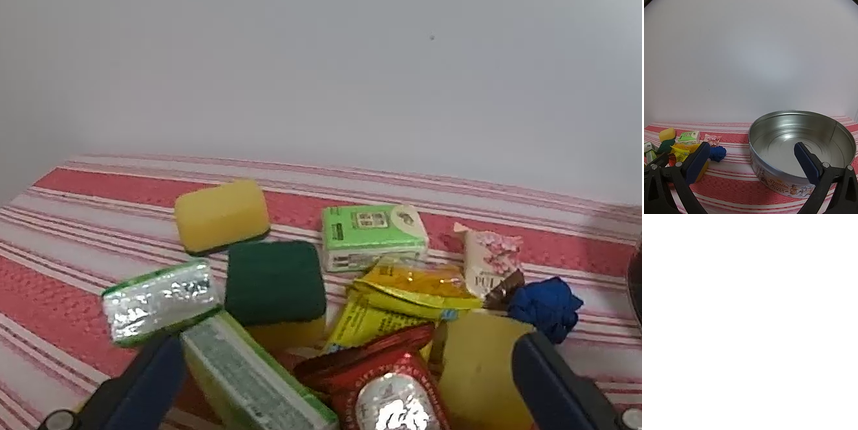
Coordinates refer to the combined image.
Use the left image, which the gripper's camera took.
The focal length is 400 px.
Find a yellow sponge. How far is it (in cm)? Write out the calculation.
Location: (221, 211)
Opposite edges: (176, 228), (267, 205)
Size in the image = √((267 − 176)² + (228 − 205)²) = 94 px
Real size ≈ 7.1 cm
Depth = focal length × real size ÷ size in the image = 400 × 7.1 ÷ 94 = 30.2 cm
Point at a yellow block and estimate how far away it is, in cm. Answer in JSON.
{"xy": [480, 375], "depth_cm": 16.4}
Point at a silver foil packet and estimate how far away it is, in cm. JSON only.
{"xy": [161, 309], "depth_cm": 15.9}
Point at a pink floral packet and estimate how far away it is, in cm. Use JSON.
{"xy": [490, 262], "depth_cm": 25.7}
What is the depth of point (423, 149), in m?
0.399
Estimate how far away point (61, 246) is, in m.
0.285
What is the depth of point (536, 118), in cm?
35.7
